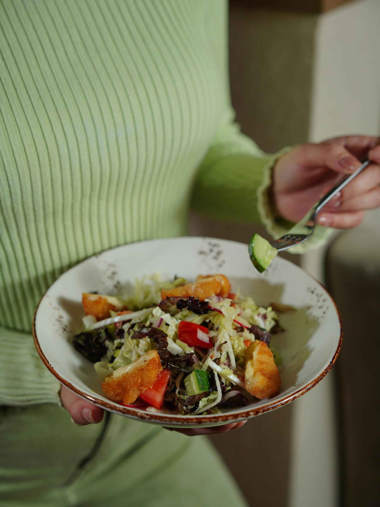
Between the diced cucumber at (261,252) and the ruffled cuff at (280,222), which is further from where the shot was taken?
a. the diced cucumber
b. the ruffled cuff
Answer: b.
Figure out the length of the breaded fried cheese cube at (200,288).
a. 6 cm
b. 4 cm
Answer: a.
will need to grip the diced cucumber at (261,252), how wide is it
a. 1 cm
b. 2 cm
Answer: b.
